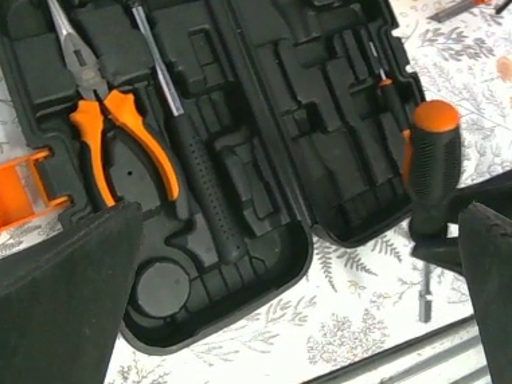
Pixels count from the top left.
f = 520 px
[request] If paper is unrolled rightward across the image from beyond both, which of the orange latch at [10, 195] or the small thin driver at [382, 74] vanishes under it second?
A: the small thin driver B: the orange latch
[reply] A
[request] For someone standing in front of the camera and facing it, is the small thin driver at [382, 74] to their right or left?
A: right B: left
[reply] B
[request] Moving the small thin driver at [382, 74] and the orange latch at [10, 195] only sideways so that one eclipses the other as seen from the camera, which gets eclipsed, the small thin driver at [382, 74] or the orange latch at [10, 195]?
A: the small thin driver B: the orange latch
[reply] A
[request] Would you be wrong to say the orange latch at [10, 195] is in neither the centre nor the left of the picture?
A: no B: yes
[reply] B
[request] Suppose a depth sensor's output is colored so far things are bright and near things are dark. Which of the small thin driver at [382, 74] or the orange latch at [10, 195] shows up darker?
A: the orange latch B: the small thin driver
[reply] A
